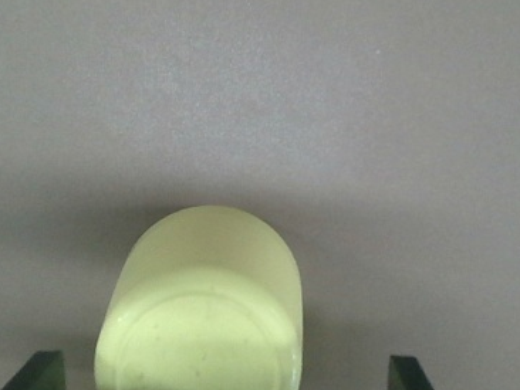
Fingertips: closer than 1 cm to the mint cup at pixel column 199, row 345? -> No.
